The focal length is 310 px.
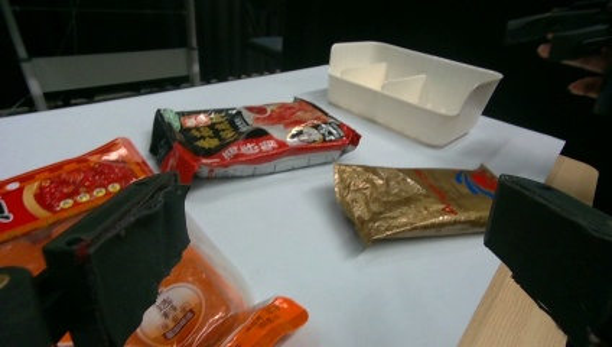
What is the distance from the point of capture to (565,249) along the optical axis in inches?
2.73

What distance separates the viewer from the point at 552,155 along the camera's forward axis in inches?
17.89

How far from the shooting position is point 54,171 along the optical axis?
0.876 ft

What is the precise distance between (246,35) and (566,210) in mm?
2676

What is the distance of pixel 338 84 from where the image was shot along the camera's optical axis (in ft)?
1.63

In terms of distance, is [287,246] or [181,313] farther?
[287,246]

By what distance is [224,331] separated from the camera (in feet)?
0.54

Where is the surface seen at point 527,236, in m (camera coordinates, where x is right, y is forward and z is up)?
(0.056, 0.079, -0.016)

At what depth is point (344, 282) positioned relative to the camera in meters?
0.22

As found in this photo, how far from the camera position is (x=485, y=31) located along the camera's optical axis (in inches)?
31.83

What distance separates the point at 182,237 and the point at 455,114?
1.284ft

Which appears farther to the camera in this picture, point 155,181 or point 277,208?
point 277,208

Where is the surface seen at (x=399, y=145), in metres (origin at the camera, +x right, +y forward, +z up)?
(0.126, 0.427, 0.039)

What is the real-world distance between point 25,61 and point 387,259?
169.1 centimetres

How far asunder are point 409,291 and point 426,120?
261 mm

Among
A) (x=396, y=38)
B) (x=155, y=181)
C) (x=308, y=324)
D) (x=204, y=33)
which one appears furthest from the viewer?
(x=204, y=33)

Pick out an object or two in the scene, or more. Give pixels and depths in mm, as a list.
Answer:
- gold pack [417, 198]: 278 mm
- orange bag [186, 304]: 173 mm

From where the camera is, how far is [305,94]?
561 millimetres
